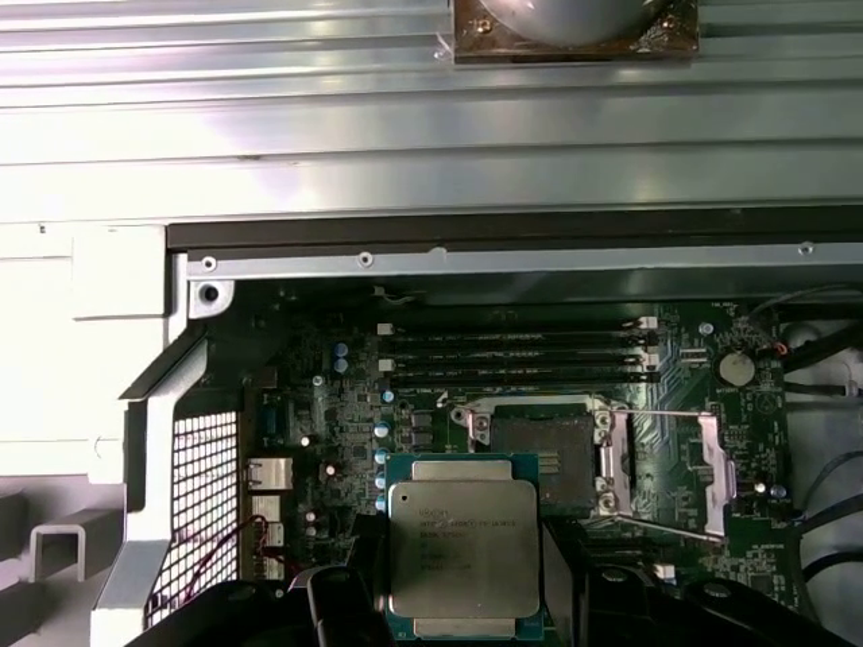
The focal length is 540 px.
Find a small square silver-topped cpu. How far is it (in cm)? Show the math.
Position in the image: (463, 535)
Edges: (463, 481), (465, 618)
Size in the image = √((465 − 463)² + (618 − 481)²) = 137 px
True size ≈ 3.8 cm
Depth = focal length × true size / size in the image = 540 × 3.8 / 137 = 15.0 cm
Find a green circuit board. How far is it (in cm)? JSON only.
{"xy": [394, 367], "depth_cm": 30.1}
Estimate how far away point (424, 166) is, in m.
0.338
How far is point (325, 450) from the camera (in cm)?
31.0
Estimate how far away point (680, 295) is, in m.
0.299
